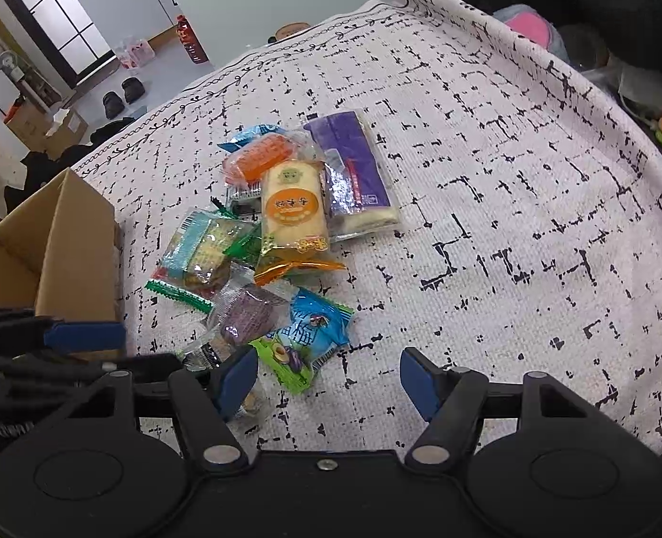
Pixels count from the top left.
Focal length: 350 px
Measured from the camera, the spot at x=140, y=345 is 25.7 cm away.
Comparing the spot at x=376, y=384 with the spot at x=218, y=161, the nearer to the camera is the spot at x=376, y=384.
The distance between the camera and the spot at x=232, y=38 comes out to 117.9 cm.
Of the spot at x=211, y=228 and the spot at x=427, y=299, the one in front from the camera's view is the spot at x=427, y=299.
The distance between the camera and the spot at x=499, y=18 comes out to 26.8 cm.
